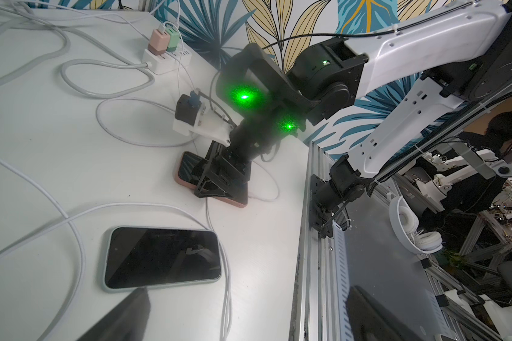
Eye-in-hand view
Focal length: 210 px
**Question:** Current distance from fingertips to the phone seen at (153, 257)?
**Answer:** About 8.7 inches

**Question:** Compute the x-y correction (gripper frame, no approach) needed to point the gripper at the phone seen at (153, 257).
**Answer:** Left: 4.9 inches; down: 4.8 inches

